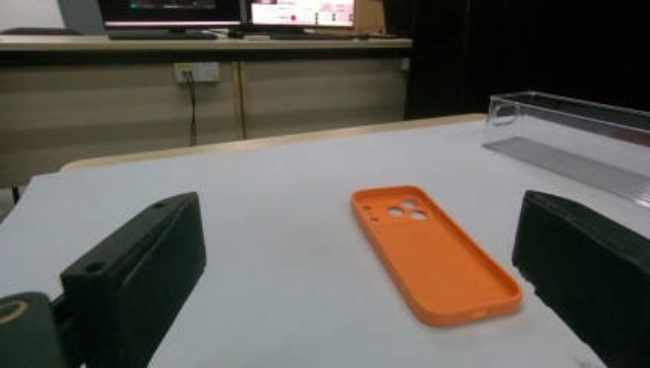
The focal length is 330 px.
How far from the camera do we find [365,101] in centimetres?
181.9

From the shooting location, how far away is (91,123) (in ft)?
4.09

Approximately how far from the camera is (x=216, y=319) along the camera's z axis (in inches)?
8.04

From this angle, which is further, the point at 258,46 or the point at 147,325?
the point at 258,46

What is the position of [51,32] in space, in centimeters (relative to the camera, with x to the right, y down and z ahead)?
(-124.0, -68.5, 149.5)

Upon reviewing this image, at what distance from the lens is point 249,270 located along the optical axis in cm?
24.3

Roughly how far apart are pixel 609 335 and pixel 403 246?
20.5 cm

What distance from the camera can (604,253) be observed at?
65 mm

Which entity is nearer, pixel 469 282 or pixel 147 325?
pixel 147 325

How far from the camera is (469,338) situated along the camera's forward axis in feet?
0.65

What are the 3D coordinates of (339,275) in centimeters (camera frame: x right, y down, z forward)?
(1.0, 6.6, 24.2)

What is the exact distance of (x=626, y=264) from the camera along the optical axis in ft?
0.20

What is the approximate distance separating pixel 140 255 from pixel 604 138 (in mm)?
496

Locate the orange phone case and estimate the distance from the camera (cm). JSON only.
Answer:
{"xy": [428, 249], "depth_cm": 26.6}

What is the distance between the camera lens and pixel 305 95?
1643 millimetres

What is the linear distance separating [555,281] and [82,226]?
0.34 meters

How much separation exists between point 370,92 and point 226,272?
1693 mm

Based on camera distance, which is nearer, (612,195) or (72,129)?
(612,195)
